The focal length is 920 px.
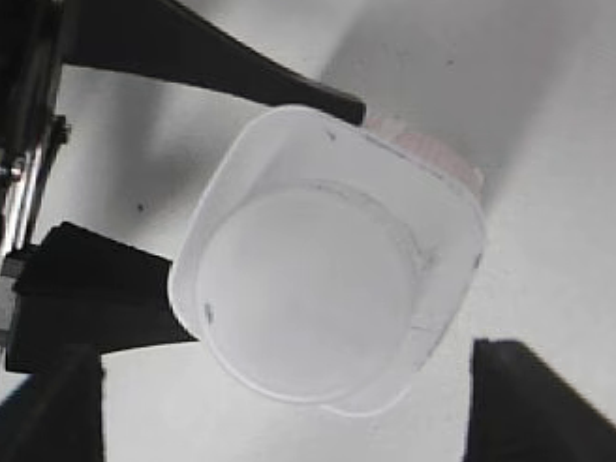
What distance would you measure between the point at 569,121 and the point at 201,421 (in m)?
0.154

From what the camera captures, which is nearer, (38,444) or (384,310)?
(38,444)

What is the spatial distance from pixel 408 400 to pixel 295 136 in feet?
0.443

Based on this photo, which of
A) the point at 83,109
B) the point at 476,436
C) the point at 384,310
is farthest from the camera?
the point at 83,109

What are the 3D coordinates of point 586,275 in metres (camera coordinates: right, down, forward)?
(0.082, 0.013, 0.275)

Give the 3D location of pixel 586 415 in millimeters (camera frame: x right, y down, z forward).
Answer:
(29, 19, 98)

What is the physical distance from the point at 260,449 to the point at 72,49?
162 millimetres

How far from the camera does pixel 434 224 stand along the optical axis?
0.180 metres

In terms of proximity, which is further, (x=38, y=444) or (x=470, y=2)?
(x=470, y=2)

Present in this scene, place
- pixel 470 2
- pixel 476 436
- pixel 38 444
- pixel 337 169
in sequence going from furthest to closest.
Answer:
pixel 470 2 → pixel 337 169 → pixel 476 436 → pixel 38 444

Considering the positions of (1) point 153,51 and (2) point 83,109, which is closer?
(1) point 153,51

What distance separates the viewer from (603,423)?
9.7cm

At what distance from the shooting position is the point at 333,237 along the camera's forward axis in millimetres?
159

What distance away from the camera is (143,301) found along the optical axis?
0.211 metres

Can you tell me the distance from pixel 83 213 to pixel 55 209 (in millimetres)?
10

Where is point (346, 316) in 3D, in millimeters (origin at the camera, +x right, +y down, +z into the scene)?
(7, 15, 160)

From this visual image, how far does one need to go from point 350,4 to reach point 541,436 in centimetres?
20.5

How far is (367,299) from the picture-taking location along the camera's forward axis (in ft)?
0.521

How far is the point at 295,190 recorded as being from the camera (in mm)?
163

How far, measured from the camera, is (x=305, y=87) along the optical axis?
212mm

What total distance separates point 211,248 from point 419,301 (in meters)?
0.044

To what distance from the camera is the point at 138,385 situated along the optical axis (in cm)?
31.6

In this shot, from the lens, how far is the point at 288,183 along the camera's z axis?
7.17 inches
